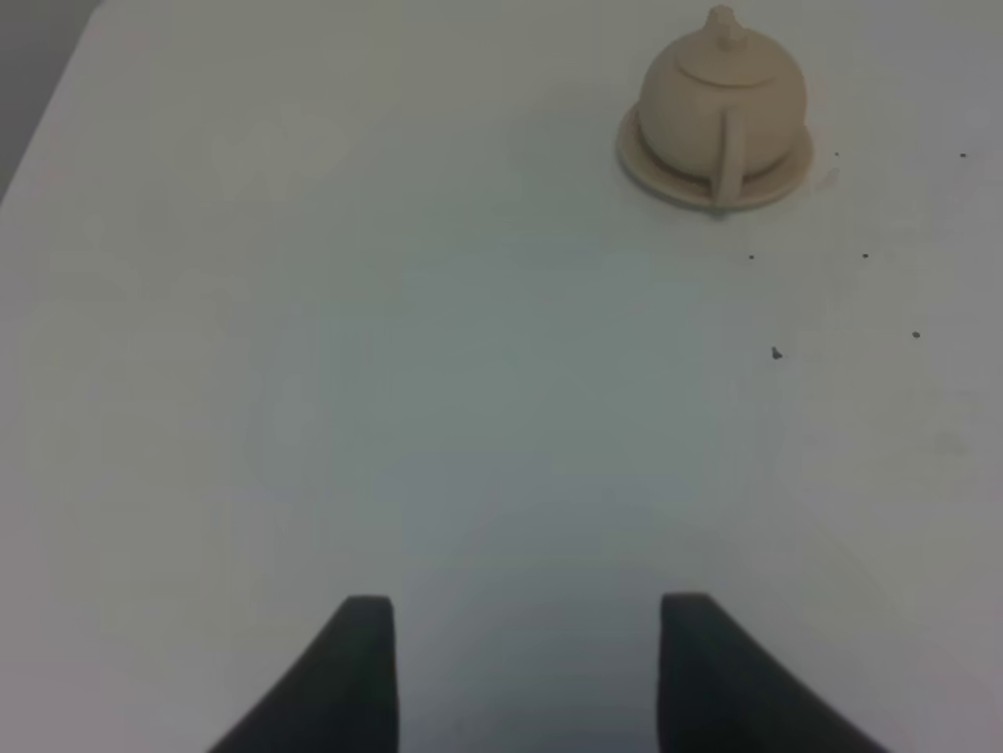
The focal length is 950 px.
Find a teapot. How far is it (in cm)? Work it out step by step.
Location: (723, 94)
Endpoints: (648, 70), (801, 181)
Size in the image = sqrt((801 - 648)^2 + (181 - 70)^2) = 189 px
Real size ≈ 10.2 cm
Distance = focal length * real size / size in the image = 950 * 10.2 / 189 = 51.3 cm
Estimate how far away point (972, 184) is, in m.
0.503
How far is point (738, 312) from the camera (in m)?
0.463
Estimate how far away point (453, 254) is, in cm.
49.7
